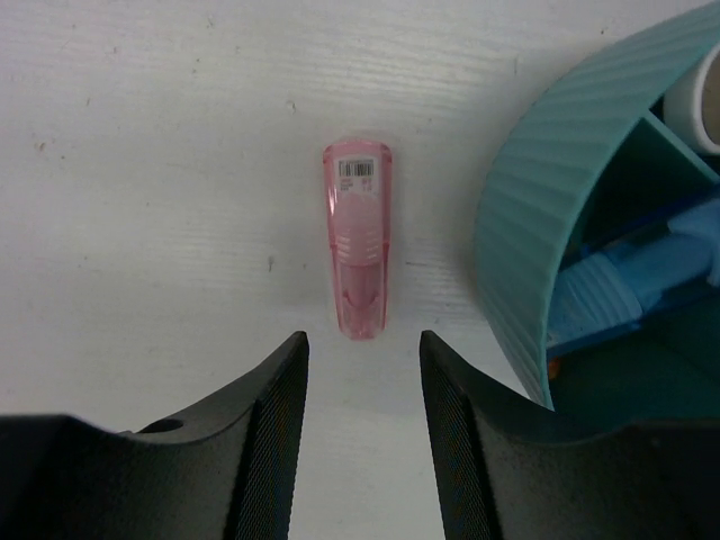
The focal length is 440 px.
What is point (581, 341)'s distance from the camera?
11.9 centimetres

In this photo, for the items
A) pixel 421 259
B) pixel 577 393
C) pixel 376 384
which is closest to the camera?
pixel 577 393

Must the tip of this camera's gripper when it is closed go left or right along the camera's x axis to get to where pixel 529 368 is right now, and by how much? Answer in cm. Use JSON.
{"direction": "right", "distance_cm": 4.3}

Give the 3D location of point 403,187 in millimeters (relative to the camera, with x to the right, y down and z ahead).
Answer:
(14, -37, 185)

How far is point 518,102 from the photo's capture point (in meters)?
0.174

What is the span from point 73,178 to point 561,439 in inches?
7.77

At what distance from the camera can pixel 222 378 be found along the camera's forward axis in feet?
0.691

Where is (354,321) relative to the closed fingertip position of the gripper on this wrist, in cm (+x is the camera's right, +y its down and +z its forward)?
(-0.5, 0.1, 4.5)

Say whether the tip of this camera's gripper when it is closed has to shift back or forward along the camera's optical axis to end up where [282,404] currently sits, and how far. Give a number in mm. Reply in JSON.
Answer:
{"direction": "back", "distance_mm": 49}

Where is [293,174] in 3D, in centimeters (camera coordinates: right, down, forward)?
(-3.1, -4.2, 18.0)

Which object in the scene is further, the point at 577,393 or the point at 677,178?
the point at 577,393

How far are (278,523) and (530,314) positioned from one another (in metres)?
0.075

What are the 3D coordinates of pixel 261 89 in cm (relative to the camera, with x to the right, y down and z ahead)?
(-4.1, -7.2, 16.9)

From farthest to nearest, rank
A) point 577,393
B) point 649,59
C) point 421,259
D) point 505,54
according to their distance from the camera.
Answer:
1. point 421,259
2. point 505,54
3. point 577,393
4. point 649,59

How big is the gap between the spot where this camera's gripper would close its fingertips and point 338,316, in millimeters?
50

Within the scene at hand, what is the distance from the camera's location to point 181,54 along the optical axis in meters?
0.164

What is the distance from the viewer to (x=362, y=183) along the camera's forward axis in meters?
0.172

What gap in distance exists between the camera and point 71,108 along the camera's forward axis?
6.67 inches

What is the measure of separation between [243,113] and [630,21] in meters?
0.152

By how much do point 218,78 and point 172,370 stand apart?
0.132 metres

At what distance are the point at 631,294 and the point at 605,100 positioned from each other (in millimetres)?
46

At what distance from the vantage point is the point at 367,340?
0.204 meters

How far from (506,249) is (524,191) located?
0.054ft

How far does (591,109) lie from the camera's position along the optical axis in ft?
0.336

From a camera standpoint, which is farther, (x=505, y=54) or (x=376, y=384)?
(x=376, y=384)

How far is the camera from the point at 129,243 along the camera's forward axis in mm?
188

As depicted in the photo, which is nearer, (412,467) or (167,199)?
(167,199)
